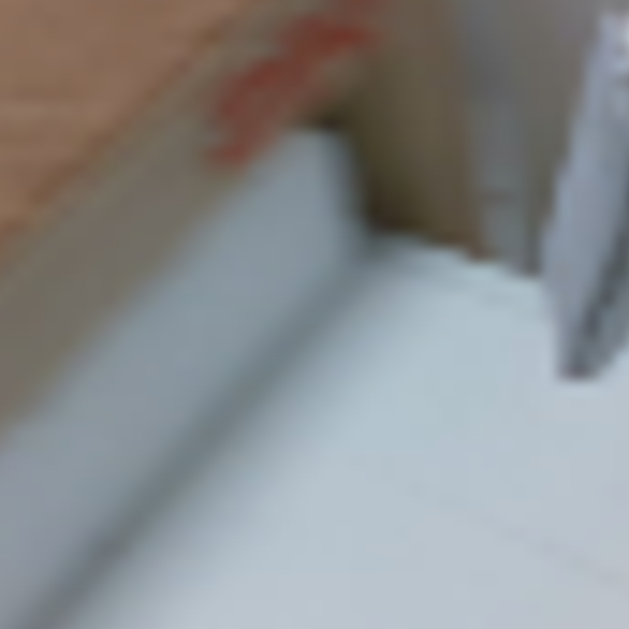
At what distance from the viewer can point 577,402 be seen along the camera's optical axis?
0.434 m

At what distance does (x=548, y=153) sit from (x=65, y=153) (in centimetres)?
21.3

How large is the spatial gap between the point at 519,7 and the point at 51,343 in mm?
214

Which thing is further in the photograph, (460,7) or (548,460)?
(460,7)

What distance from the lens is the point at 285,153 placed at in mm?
434

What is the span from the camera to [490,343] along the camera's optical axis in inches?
17.86

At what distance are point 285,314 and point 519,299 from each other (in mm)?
71

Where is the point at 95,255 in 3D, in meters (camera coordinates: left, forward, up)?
(0.052, 0.362, 0.014)

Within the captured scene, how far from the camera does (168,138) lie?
375 mm

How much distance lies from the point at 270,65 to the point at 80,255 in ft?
0.253

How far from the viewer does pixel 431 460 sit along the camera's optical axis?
0.426m

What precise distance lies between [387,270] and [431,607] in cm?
12.3

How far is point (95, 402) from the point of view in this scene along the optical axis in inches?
15.42

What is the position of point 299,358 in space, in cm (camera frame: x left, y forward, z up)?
(0.4, 45.7, -1.3)

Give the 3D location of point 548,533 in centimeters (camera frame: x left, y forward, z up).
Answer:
(-6.1, 40.5, -5.7)

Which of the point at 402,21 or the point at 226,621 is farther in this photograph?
the point at 402,21

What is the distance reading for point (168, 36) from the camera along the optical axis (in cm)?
38.4

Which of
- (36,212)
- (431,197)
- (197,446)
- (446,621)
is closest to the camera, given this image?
(36,212)

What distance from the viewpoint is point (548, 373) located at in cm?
44.3

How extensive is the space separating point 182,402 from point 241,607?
0.194 ft

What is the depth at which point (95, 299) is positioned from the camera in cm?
36.7

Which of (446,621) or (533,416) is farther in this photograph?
(533,416)

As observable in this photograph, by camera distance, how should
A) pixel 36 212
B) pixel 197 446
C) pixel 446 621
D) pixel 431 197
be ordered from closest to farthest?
pixel 36 212
pixel 446 621
pixel 197 446
pixel 431 197
